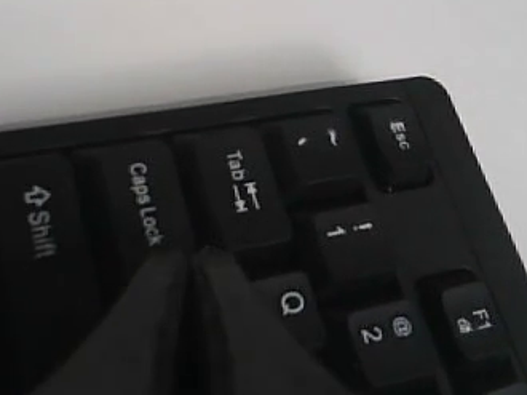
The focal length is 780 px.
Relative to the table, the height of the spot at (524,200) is 0.00 meters.
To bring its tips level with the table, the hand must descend 0.03 meters.
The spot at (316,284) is 0.02 meters above the table.
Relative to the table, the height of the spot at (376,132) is 0.02 meters.
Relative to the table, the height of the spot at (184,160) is 0.02 meters.
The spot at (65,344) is 0.02 meters above the table.
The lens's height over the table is 0.14 meters.
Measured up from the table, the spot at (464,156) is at 0.02 meters.
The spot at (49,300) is 0.02 meters above the table.
